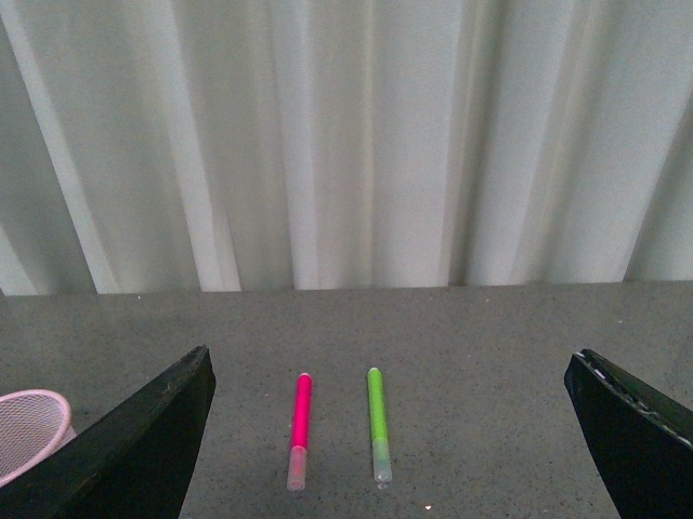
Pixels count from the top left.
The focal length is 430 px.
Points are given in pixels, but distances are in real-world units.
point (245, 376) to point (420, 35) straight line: 44.5cm
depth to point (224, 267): 63.7cm
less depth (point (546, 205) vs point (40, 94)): Point (40, 94)
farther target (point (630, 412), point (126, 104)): Point (126, 104)
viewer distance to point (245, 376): 50.0cm
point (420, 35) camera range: 49.5cm
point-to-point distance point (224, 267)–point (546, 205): 47.6cm
